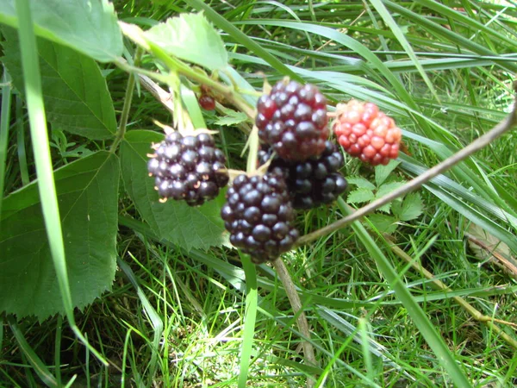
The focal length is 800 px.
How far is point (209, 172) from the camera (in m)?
0.192
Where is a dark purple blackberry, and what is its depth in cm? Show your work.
Location: (310, 177)
Edge pixels: (258, 161), (346, 184)
Apparent span = √((346 - 258)² + (184 - 161)²) = 91 px
Real span ≈ 2.2 cm
Depth = focal length × real span / apparent span = 800 × 2.2 / 91 = 19.3 cm
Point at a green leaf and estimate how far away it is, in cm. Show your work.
Location: (170, 211)
Edge pixels: (121, 145), (209, 247)
Apparent span = √((209 - 121)² + (247 - 145)²) = 135 px
Real span ≈ 4.3 cm
Depth = focal length × real span / apparent span = 800 × 4.3 / 135 = 25.5 cm
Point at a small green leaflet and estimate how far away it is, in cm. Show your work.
Location: (190, 40)
Edge pixels: (152, 27), (227, 54)
Apparent span = √((227 - 152)² + (54 - 27)²) = 80 px
Real span ≈ 2.0 cm
Depth = focal length × real span / apparent span = 800 × 2.0 / 80 = 20.0 cm
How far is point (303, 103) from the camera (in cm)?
18.3
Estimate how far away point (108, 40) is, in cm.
20.9
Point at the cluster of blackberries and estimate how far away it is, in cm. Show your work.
Location: (286, 168)
Edge pixels: (164, 197), (393, 123)
Apparent span = √((393 - 164)² + (197 - 123)²) = 241 px
Real span ≈ 5.7 cm
Depth = focal length × real span / apparent span = 800 × 5.7 / 241 = 18.9 cm
